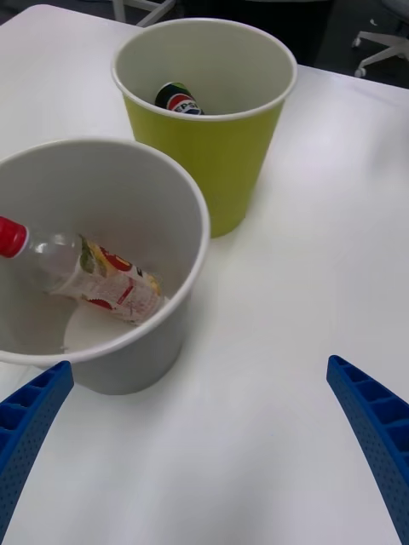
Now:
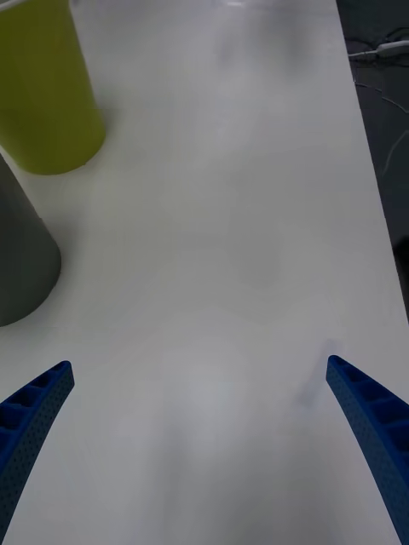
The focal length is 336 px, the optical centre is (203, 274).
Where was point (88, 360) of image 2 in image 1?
[190, 469]
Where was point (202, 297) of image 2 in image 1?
[321, 439]
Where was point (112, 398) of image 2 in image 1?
[209, 525]
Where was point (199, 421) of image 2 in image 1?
out of view
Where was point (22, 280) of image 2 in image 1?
[156, 371]
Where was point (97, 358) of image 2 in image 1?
[201, 470]
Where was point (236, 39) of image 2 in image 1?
[394, 149]
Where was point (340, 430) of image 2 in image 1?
out of view
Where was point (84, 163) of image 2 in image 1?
[221, 238]
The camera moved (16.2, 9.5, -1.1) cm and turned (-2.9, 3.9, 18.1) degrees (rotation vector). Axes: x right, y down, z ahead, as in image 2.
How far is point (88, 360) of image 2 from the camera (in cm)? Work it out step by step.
Same point in image 1: (190, 469)
Lens distortion: small
Without the rotation = (190, 469) rotated by (2.9, -3.9, -18.1) degrees = (225, 445)
Disparity in x = 225 - 88 = 137 px
Pixels from centre = 225 - 203 = 22 px
Depth = (focal length * move right - pixels from centre * move ahead) / disparity = (336 * 16.2 - 22 * (-1.1)) / 137 = (5443.2 - (-24.2)) / 137 = 5467.4 / 137 = 39.9 cm
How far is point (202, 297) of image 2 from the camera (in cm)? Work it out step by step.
Same point in image 1: (321, 439)
Lens distortion: small
Without the rotation = (321, 439) rotated by (2.9, -3.9, -18.1) degrees = (335, 376)
Disparity in x = 335 - 202 = 133 px
Pixels from centre = 335 - 203 = 132 px
Depth = (focal length * move right - pixels from centre * move ahead) / disparity = (336 * 16.2 - 132 * (-1.1)) / 133 = (5443.2 - (-145.2)) / 133 = 5588.4 / 133 = 42.0 cm
